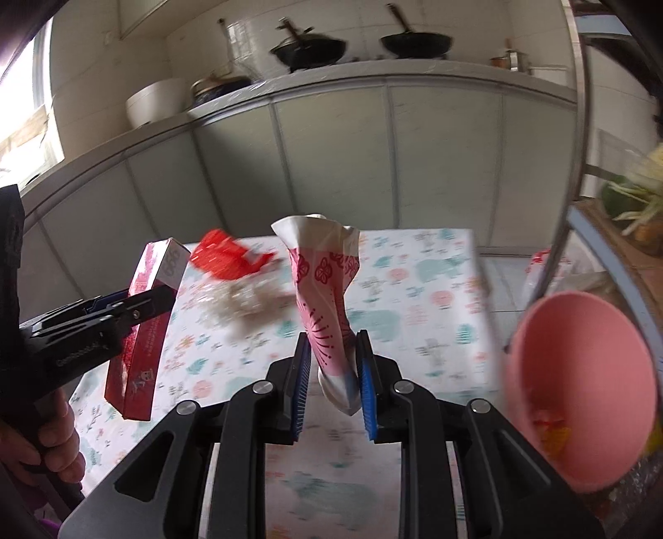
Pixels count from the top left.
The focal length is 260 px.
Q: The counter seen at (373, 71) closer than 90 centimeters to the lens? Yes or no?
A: Yes
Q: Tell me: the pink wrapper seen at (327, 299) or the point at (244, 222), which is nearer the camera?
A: I'd say the pink wrapper seen at (327, 299).
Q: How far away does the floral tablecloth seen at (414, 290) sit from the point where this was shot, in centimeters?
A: The floral tablecloth seen at (414, 290) sits about 26.7 centimeters away.
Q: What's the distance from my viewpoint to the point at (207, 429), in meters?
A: Around 0.061 meters.
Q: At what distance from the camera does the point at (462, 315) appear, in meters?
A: 0.226 meters from the camera.
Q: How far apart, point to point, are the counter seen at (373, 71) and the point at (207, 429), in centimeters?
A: Around 88.6 centimeters.
